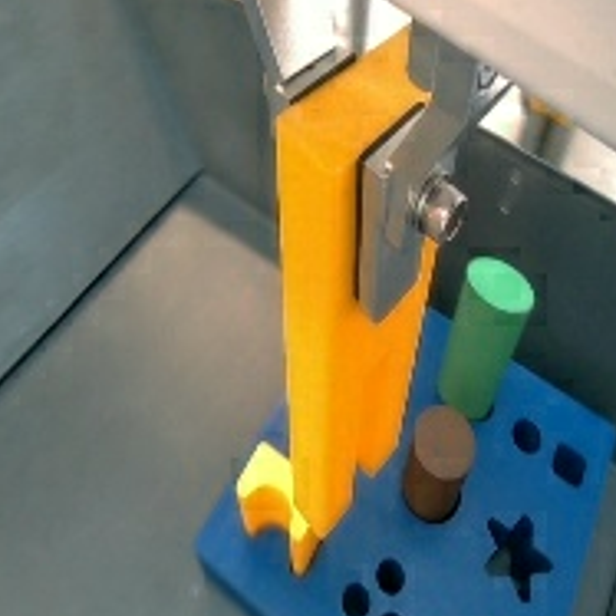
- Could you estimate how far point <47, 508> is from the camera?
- 0.406 metres
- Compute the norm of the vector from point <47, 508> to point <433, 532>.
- 0.299 metres
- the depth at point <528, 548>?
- 0.344 metres
